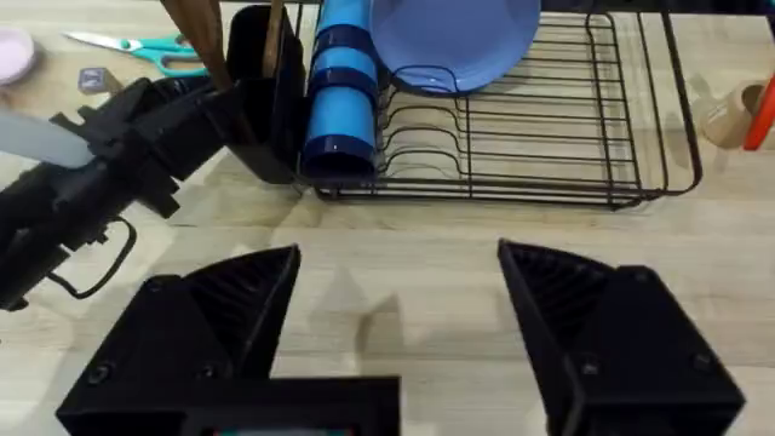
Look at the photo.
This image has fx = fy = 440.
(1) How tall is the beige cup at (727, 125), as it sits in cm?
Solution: 5.9 centimetres
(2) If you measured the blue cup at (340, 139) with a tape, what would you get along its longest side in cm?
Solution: 9.3 centimetres
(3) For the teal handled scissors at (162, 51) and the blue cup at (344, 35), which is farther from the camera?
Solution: the teal handled scissors
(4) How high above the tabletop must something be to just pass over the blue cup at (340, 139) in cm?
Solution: 9.6 centimetres
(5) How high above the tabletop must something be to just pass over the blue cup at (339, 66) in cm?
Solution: 9.3 centimetres
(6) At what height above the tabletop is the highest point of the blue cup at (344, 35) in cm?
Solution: 9.3 centimetres
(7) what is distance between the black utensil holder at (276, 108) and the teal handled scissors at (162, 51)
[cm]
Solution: 26.0 centimetres
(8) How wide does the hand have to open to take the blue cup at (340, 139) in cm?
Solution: 6.5 centimetres
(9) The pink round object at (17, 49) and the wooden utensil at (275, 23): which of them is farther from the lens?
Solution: the pink round object
